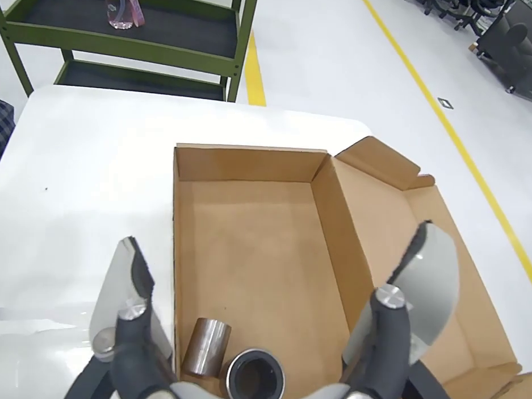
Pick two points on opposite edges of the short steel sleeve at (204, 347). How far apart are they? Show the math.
Actual size ~ 3.5 cm
Endpoints: (189, 343), (224, 353)
Size in pixels = sqrt((224 - 189)**2 + (353 - 343)**2) = 36 px
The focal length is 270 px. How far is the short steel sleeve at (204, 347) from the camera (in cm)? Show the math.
Depth = focal length * actual size / size in pixels = 270 * 3.5 / 36 = 26.2 cm
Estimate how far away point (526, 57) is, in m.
1.970
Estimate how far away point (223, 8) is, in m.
0.911
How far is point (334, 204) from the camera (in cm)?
36.4
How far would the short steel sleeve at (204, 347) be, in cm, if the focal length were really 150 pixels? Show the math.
Depth = focal length * actual size / size in pixels = 150 * 3.5 / 36 = 14.6 cm
